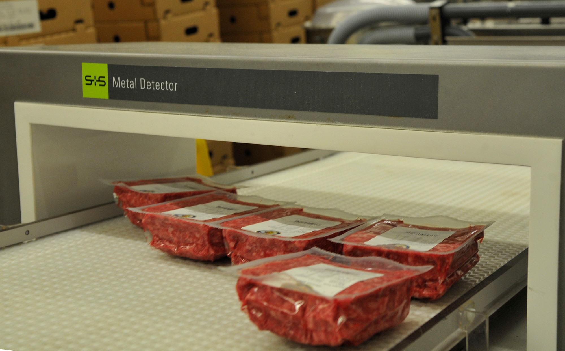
What is the distance between the camera and the dark grey label panel, in centimetres?
It's 95.4 cm away.
Which is further into the scene, the green s+s logo or the white product label near (319, 278)?
My answer is the green s+s logo.
How much distance lies between the white product label near (319, 278) and the green s+s logo near (95, 80), point to point, in centimetres?
approx 40.1 cm
From the camera, how far is the spot at pixel (448, 127), in centimetres?
Somewhere near 86.6 cm.
From the camera, how far is the cardboard box near (163, 28), in centimetres?
That's 227.1 cm.
ok so the spot at pixel (471, 253) and the package of ground beef near (326, 295), which one is further away from the camera in this shot
The spot at pixel (471, 253) is the farther one.
